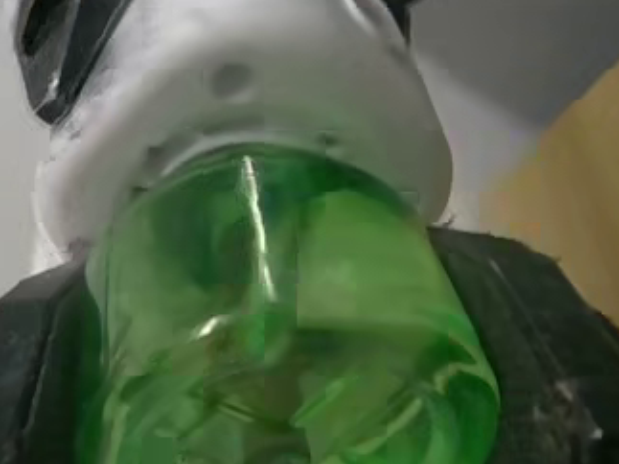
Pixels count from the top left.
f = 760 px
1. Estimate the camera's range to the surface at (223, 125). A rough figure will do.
That's 0.09 m.
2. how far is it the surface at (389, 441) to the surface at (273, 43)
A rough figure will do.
Close to 0.05 m.
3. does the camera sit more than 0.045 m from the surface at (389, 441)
yep
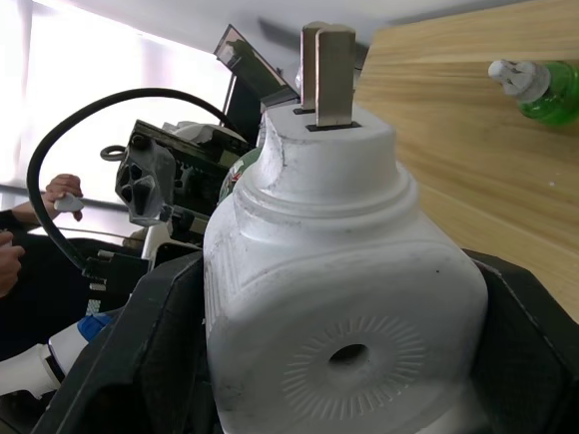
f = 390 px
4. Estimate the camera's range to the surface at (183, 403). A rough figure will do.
That's 0.08 m.
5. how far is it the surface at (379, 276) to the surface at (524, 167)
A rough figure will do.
Close to 0.31 m.
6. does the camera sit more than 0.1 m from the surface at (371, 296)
nope
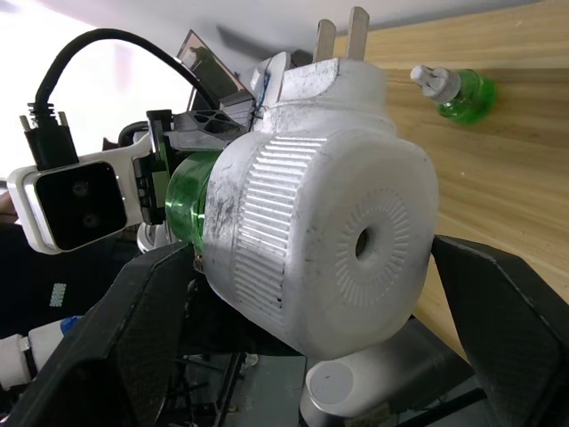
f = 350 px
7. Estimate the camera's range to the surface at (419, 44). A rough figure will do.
That's 0.40 m.
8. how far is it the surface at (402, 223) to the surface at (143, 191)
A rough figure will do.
Close to 0.14 m.
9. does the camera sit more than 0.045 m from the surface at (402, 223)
yep
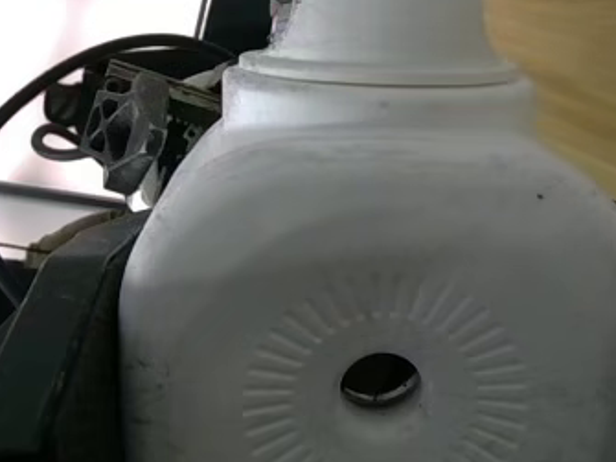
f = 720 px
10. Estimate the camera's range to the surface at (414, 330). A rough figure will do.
That's 0.07 m.
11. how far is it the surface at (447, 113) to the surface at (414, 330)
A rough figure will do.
Close to 0.02 m.
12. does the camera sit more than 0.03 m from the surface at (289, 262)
yep
